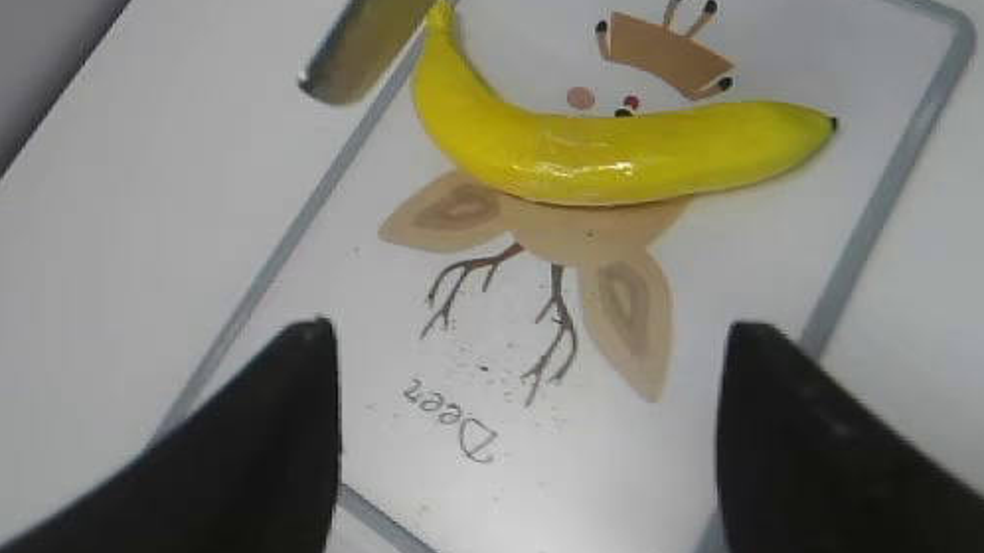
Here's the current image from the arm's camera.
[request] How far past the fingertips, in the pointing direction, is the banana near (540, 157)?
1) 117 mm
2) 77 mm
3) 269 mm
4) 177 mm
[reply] 3
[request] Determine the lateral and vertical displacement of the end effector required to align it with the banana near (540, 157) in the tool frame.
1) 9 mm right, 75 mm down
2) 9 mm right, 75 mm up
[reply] 1
